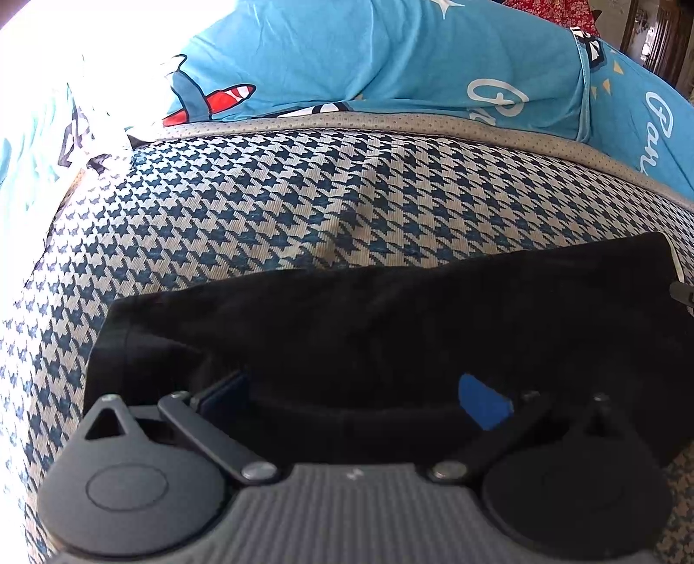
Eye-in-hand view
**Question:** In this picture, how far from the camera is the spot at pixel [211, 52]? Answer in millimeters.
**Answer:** 274

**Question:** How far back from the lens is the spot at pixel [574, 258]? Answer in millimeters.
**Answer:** 195

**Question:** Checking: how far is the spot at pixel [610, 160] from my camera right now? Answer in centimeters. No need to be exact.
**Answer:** 30

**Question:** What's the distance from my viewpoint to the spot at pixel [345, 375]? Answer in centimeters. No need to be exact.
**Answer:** 16

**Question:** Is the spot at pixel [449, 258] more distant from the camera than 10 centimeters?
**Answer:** Yes.

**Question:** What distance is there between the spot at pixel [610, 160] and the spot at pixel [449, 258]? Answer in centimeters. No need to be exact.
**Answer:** 33

